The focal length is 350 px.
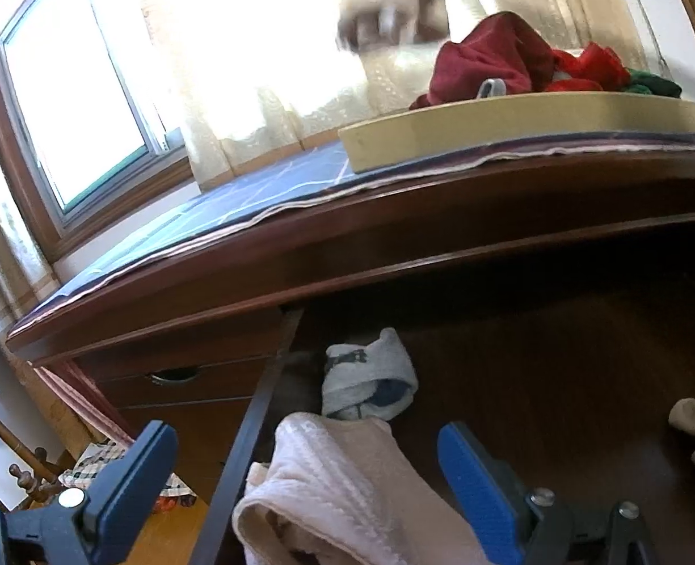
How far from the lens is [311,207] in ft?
0.611

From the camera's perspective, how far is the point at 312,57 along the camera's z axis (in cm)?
60.7

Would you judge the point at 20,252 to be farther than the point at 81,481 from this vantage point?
Yes

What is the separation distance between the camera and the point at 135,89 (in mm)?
740

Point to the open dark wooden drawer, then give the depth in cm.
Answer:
(571,338), 23.9 cm

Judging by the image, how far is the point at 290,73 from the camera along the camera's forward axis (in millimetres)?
628

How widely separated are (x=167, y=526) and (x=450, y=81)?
114.3 centimetres

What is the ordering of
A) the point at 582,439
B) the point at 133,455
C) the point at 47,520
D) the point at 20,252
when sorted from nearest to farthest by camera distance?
1. the point at 47,520
2. the point at 133,455
3. the point at 582,439
4. the point at 20,252

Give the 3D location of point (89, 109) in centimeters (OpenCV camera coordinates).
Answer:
(-78.8, -60.0, 78.5)

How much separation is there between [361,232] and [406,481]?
139 mm

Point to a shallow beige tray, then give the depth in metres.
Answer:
[514,123], 0.186 metres

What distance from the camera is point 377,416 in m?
0.208

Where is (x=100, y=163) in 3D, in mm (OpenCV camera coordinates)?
(-776, -423, 875)

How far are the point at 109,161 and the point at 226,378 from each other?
98.6 centimetres

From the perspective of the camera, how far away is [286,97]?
66.0 cm

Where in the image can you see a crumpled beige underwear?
(360, 519)

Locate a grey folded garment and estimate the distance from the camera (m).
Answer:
(367,374), 0.211 m

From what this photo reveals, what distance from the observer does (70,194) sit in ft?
3.049

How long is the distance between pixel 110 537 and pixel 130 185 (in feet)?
3.390

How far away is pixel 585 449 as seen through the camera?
156 mm

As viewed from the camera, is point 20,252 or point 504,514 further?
point 20,252
